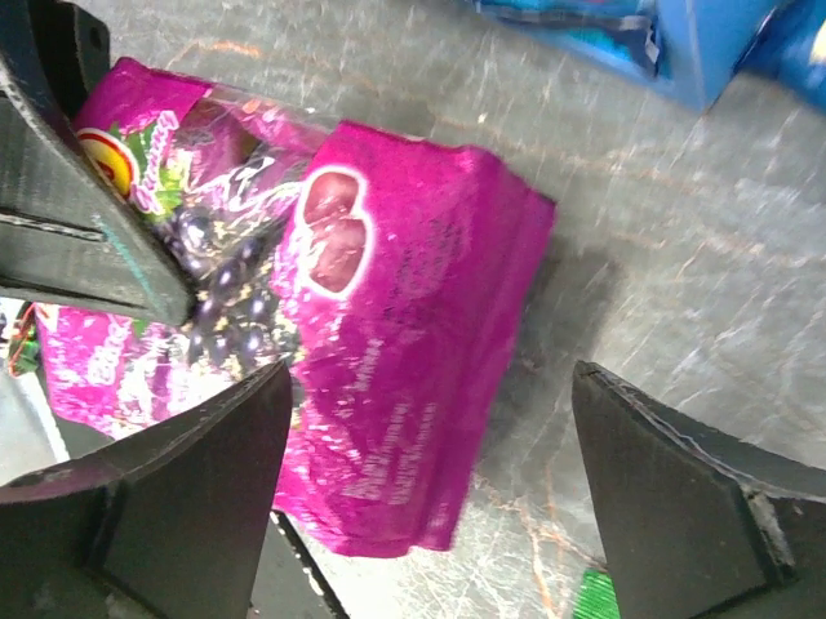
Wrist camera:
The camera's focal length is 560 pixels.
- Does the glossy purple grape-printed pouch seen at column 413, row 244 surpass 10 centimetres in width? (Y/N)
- N
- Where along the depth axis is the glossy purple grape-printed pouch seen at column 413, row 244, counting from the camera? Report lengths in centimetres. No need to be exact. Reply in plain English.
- Relative to the camera, the glossy purple grape-printed pouch seen at column 413, row 244 sits at a depth of 16 centimetres.
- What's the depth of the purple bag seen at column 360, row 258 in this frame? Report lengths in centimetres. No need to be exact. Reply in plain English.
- The camera sees the purple bag seen at column 360, row 258 at a depth of 16 centimetres.
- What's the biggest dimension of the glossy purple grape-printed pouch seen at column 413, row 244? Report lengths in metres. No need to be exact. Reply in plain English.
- At its longest, the glossy purple grape-printed pouch seen at column 413, row 244 measures roughly 0.13 metres.
